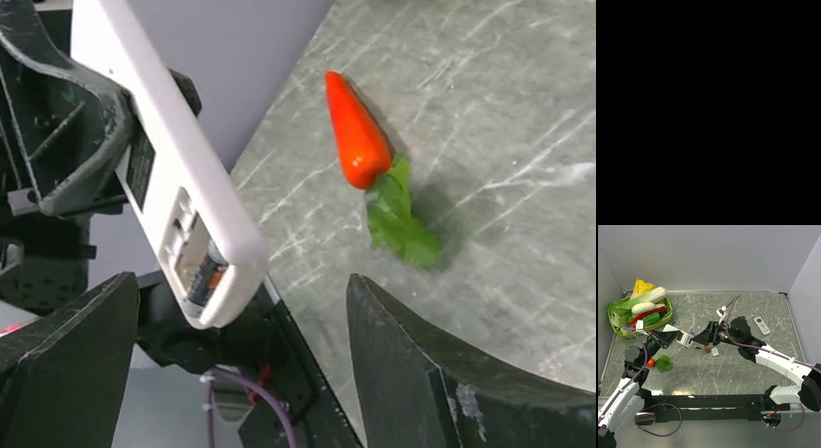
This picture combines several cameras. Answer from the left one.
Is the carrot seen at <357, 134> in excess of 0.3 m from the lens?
Yes.
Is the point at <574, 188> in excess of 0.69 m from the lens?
No.
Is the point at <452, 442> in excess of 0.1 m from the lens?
No.
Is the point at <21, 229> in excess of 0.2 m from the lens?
Yes.
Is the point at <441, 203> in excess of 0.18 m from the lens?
Yes.
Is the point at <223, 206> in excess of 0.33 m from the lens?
No.
